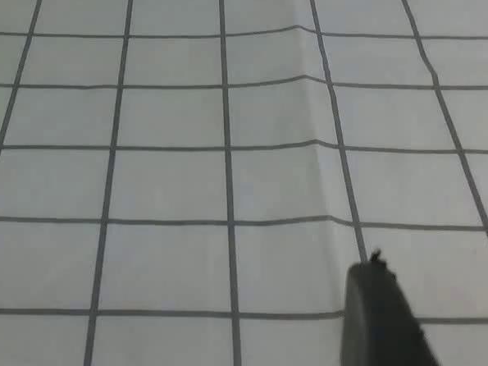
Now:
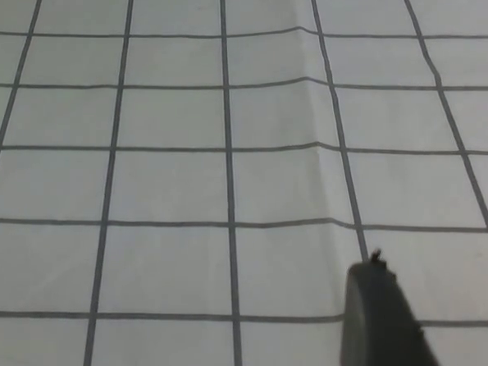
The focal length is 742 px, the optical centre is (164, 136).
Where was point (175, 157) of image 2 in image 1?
[175, 156]
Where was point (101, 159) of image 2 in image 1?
[101, 158]
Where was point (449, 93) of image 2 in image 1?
[446, 93]
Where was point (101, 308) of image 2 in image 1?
[101, 305]
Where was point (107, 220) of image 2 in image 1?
[108, 218]
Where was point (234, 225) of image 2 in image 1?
[233, 223]
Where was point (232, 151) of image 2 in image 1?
[231, 149]
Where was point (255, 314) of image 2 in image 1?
[254, 311]
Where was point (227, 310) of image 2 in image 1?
[226, 307]
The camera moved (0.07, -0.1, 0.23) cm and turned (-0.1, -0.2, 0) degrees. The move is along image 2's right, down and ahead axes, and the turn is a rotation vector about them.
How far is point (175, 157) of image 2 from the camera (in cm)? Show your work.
In image 1: (175, 156)
Lens distortion: small
Corrected for the turn = (175, 156) rotated by (0.1, 0.2, 0) degrees = (178, 155)
Parallax in x = 178 − 175 = 3 px, too small to triangulate
Estimated depth ≈ 30.5 cm
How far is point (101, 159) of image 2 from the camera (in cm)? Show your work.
In image 1: (101, 158)
Lens distortion: small
Corrected for the turn = (101, 158) rotated by (0.1, 0.2, 0) degrees = (104, 157)
Parallax in x = 104 − 101 = 3 px, too small to triangulate
Estimated depth ≈ 30.5 cm
